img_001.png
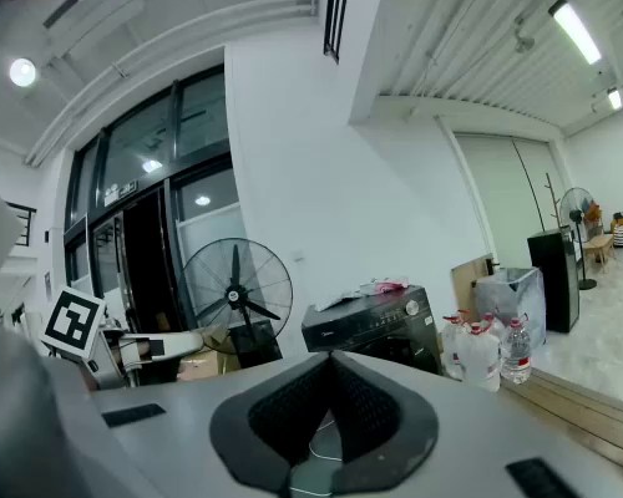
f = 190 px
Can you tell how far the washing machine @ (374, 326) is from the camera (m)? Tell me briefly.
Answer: Roughly 0.72 metres.
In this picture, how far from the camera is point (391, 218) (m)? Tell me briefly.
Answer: Close to 1.53 metres.
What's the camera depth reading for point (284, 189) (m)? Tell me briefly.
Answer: 1.56 metres, roughly.
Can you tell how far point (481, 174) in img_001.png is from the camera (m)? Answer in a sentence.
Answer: It's 1.73 metres away.
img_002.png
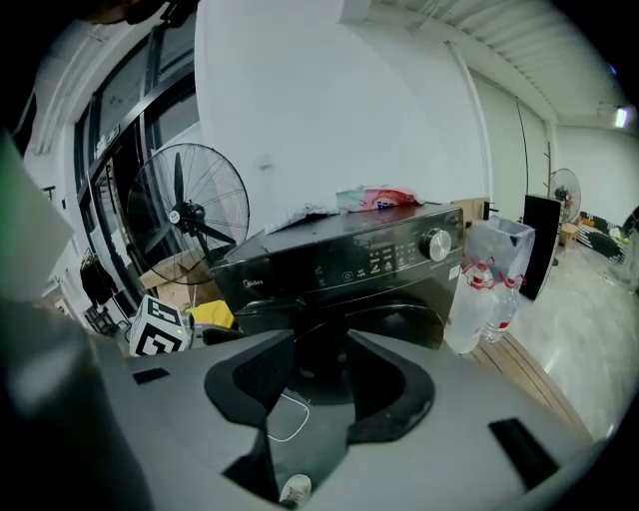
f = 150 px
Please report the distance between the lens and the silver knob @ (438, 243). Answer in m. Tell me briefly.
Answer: Close to 0.25 metres.
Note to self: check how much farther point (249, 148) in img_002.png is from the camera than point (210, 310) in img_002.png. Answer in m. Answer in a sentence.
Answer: I'd say 0.13 metres.
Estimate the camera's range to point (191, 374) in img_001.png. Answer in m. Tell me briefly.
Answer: Roughly 1.20 metres.
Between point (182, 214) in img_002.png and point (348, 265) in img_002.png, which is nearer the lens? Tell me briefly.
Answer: point (348, 265) in img_002.png
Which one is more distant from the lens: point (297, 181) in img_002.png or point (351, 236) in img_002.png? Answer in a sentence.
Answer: Point (297, 181) in img_002.png is further.
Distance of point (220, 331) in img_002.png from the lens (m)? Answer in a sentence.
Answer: I'd estimate 0.24 metres.
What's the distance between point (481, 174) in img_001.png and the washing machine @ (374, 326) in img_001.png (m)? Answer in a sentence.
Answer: The distance is about 2.44 metres.
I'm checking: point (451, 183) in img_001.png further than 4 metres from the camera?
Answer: Nope
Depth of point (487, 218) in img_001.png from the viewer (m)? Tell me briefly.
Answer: Roughly 1.63 metres from the viewpoint.
